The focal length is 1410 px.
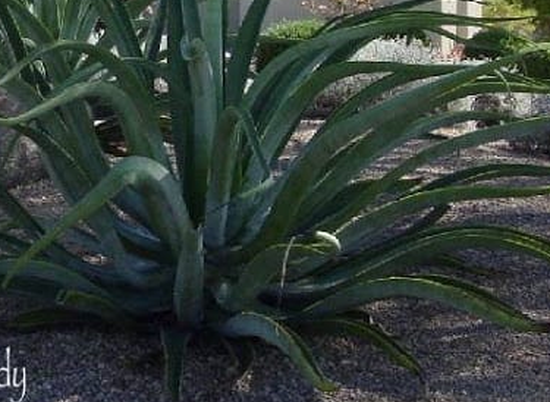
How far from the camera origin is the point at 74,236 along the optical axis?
16.6ft

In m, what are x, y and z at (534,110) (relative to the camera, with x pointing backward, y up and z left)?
(-10.04, 0.64, -1.84)

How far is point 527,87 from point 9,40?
5.92 ft

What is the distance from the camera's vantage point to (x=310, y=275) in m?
4.86

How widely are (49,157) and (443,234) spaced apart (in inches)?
53.3

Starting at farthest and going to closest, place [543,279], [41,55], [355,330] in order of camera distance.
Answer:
[543,279]
[355,330]
[41,55]

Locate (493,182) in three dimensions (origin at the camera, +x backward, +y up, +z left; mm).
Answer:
(-7035, 92, -1082)

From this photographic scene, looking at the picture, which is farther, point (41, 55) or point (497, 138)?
point (497, 138)

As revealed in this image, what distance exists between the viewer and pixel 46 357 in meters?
4.61

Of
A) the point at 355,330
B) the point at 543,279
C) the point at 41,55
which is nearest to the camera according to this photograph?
the point at 41,55

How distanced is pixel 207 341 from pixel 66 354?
47cm

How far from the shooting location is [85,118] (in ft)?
15.4

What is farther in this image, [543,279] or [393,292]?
[543,279]

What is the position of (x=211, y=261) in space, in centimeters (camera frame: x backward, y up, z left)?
(-467, -20, 21)

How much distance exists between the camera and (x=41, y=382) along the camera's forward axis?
442 centimetres

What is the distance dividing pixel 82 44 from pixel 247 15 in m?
0.93

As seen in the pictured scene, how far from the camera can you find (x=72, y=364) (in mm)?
4563

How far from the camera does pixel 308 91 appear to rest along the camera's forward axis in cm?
438

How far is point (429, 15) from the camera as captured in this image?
452 cm

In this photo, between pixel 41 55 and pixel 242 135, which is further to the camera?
pixel 242 135

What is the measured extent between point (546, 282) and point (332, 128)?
1.63m

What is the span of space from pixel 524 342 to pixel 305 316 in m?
0.84

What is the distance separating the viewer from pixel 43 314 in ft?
15.6
